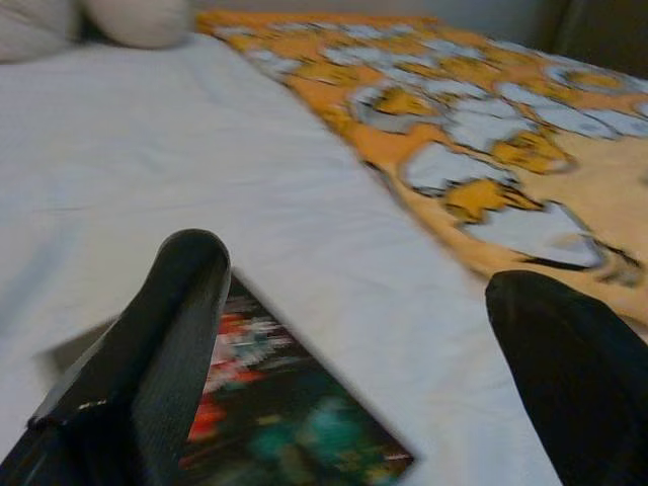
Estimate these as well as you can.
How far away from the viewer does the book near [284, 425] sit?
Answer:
~23.1 cm
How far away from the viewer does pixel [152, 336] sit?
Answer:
~6.2 cm
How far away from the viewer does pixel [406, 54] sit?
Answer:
~90.6 cm
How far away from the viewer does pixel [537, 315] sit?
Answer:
~8.1 cm
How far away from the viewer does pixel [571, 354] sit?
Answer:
~7.1 cm
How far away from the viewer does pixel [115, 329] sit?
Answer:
~6.5 cm
